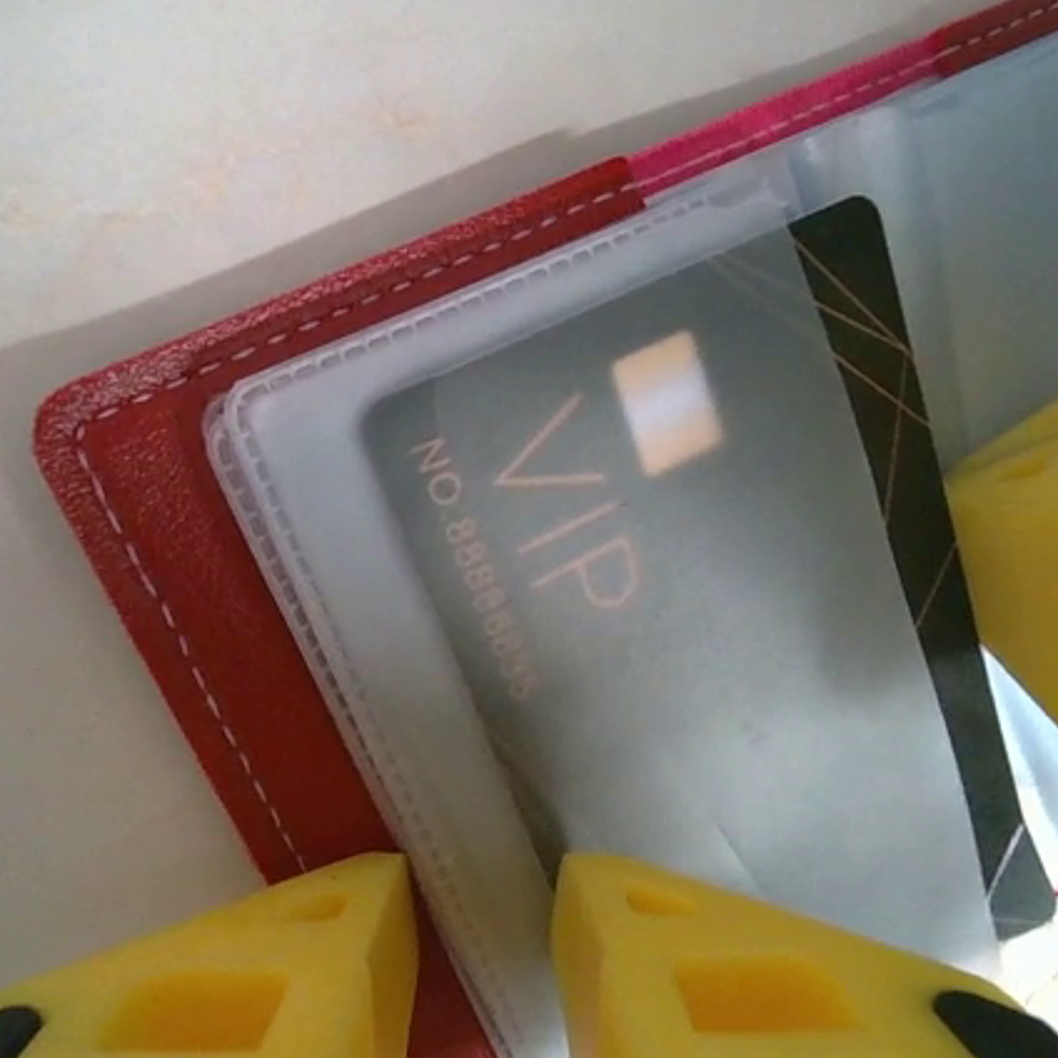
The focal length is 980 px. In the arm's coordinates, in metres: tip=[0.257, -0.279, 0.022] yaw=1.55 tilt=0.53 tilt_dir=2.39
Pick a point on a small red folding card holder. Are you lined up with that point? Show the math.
Small red folding card holder: pixel (121, 447)
Where the gripper would land: (484, 900)
Error right in the image ≈ -0.031 m
Error up in the image ≈ 0.042 m
Image right, in the arm's axes = (cos(yaw), sin(yaw)) = (cos(1.55), sin(1.55)) = (0.021, 1.000)
Image up, in the arm's axes = (-sin(yaw), cos(yaw)) = (-1.000, 0.021)
Move = error right · image right + error up · image up = -0.031 · (0.021, 1.000) + 0.042 · (-1.000, 0.021) = (-0.043, -0.030) m
Goal = tip + move = (0.257, -0.279) + (-0.043, -0.030) = (0.214, -0.309) m
Distance to move = √((-0.043)² + (-0.030)²) = 0.052 m
Lined up (within 0.02 m)? 0.052 ≥ 0.02, so no
